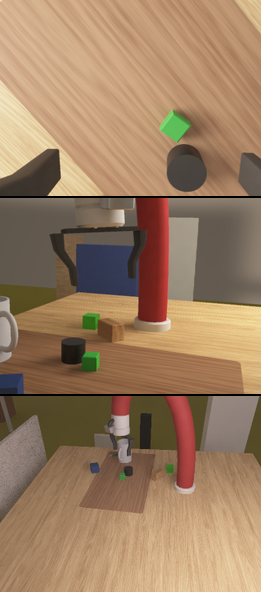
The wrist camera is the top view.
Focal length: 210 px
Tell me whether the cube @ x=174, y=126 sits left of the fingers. no
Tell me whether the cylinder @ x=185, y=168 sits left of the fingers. no
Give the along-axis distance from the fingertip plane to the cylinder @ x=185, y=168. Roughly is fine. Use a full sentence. Along where the gripper points, the separation between its tips and the cylinder @ x=185, y=168 is 10cm.
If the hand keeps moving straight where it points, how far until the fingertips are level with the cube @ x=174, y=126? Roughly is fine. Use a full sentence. Projected onto the approach axis, the distance from the fingertips to the cube @ x=174, y=126 comes to 12cm.
